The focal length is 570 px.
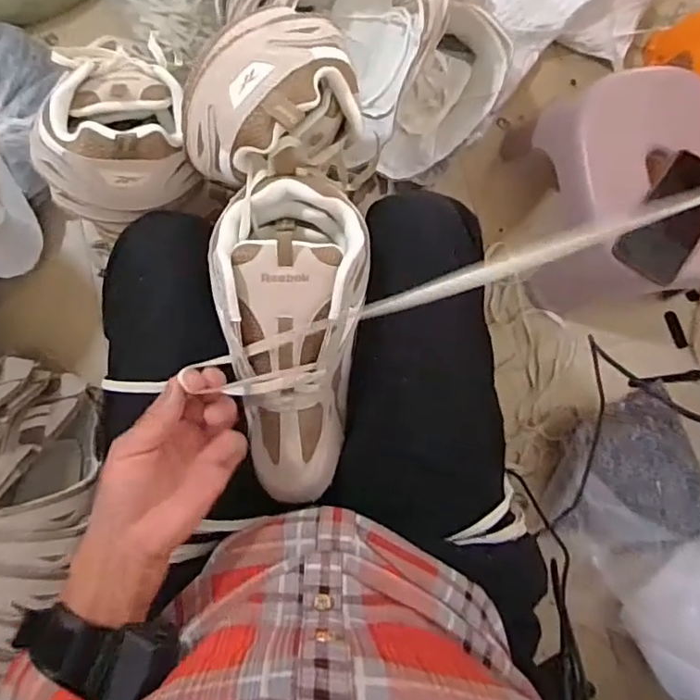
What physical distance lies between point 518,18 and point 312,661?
3.074ft

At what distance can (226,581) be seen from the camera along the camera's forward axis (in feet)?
1.398

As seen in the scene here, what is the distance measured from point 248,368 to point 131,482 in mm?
122

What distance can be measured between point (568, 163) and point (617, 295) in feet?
0.814

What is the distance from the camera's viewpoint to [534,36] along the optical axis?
885 millimetres

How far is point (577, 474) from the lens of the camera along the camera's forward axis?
82.9 cm

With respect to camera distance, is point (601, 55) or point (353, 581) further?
point (601, 55)

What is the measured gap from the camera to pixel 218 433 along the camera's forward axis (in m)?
0.399

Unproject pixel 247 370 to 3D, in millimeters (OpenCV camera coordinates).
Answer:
(-80, 14, 439)

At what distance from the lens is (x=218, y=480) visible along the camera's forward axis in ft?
1.307

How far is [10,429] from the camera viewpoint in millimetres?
668

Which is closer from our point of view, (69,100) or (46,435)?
(69,100)

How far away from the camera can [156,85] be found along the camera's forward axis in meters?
0.456

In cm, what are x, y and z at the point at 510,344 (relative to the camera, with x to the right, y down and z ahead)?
(24.2, -1.4, 90.9)

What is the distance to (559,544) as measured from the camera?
2.577 ft

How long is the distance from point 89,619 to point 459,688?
21.8cm

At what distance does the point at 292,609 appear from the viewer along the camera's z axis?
378 mm

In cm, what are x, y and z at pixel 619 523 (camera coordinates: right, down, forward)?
(36.6, 23.2, 85.9)

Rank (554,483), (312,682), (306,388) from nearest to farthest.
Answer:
(312,682) < (306,388) < (554,483)

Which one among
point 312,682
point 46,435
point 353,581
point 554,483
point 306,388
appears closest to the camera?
point 312,682

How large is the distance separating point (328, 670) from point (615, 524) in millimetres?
699

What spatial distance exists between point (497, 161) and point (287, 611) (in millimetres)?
744

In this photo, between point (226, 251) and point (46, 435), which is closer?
point (226, 251)
